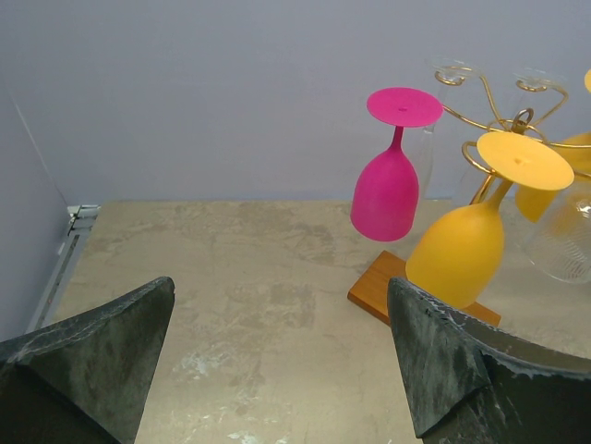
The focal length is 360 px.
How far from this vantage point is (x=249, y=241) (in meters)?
0.66

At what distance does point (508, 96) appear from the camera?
0.67 m

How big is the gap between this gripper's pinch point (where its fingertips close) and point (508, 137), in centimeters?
26.3

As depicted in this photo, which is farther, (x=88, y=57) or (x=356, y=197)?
(x=88, y=57)

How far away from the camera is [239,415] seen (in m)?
0.45

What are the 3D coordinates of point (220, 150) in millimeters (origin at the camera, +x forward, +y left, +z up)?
(667, 149, 139)

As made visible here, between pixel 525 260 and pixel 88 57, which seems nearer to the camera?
pixel 88 57

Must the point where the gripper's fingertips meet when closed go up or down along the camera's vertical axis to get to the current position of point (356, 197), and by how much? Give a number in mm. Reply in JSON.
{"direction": "up", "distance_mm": 58}

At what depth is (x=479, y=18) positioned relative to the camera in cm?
56.3

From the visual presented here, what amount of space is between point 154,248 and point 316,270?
0.29 metres

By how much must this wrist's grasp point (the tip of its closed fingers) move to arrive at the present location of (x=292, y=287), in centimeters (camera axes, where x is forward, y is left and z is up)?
(44.8, 0.5, -7.8)

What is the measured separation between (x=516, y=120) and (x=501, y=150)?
92 millimetres

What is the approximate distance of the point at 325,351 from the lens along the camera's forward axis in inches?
20.43

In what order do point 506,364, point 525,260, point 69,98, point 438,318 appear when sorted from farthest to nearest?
point 525,260, point 69,98, point 438,318, point 506,364

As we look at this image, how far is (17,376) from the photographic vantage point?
65mm

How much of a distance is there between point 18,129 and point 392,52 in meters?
0.61

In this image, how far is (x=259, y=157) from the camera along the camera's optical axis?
68.9 centimetres

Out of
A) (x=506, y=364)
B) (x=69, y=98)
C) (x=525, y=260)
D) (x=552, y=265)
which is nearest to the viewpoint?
(x=506, y=364)

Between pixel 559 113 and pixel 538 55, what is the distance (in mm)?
153

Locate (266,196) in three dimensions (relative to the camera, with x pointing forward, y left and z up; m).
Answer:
(0.757, 0.071, 0.060)

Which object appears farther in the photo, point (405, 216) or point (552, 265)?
point (405, 216)

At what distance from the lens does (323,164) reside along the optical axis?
28.32 inches

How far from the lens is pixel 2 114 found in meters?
0.53

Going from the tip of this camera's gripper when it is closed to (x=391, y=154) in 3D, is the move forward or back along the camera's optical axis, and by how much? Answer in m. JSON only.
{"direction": "forward", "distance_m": 0.249}

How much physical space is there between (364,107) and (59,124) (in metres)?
0.52

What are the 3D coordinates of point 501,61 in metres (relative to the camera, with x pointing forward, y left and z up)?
(0.619, -0.352, 0.285)

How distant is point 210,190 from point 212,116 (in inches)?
6.37
